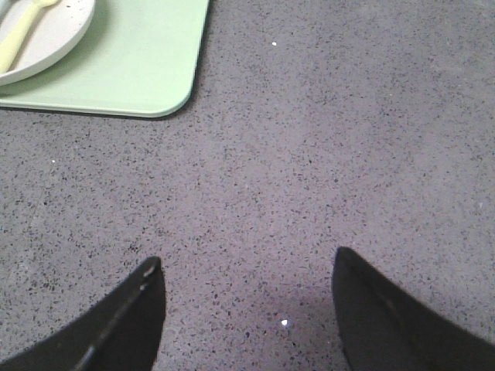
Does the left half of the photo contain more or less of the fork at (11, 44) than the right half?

More

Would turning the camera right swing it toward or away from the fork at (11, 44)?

Away from

